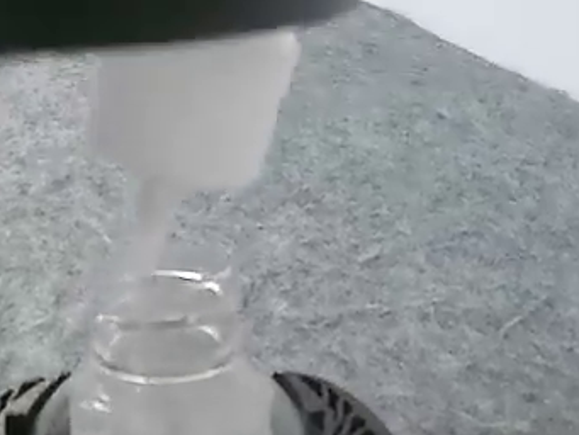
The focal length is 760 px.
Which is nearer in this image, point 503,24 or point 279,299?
point 279,299

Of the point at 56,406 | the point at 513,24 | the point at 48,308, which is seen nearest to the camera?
the point at 56,406

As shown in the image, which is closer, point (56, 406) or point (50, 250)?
point (56, 406)

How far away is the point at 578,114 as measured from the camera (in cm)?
42.3

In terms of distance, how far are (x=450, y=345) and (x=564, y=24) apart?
0.23 meters

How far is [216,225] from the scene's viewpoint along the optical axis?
0.32m

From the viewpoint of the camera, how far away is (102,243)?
0.30 meters

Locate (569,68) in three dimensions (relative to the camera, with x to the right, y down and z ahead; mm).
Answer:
(157, -84, 456)

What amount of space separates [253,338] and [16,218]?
108 millimetres

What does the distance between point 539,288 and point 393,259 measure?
0.06 m

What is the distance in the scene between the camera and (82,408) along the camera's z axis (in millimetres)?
116

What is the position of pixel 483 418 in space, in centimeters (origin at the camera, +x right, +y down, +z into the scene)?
(6.8, 7.2, 28.0)

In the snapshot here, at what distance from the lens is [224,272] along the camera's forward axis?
0.30m

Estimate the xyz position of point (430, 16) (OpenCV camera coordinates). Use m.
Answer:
(0.086, -0.124, 0.489)

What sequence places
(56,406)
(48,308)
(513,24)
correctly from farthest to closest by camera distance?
(513,24) > (48,308) > (56,406)

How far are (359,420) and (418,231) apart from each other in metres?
0.24

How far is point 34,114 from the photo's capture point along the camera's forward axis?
0.35 meters

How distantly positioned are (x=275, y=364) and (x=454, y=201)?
0.431 ft

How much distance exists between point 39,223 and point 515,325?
19.4cm

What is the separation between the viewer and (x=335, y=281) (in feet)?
1.02

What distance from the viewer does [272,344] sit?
284 millimetres

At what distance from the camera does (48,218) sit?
0.30m

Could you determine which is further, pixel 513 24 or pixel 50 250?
pixel 513 24
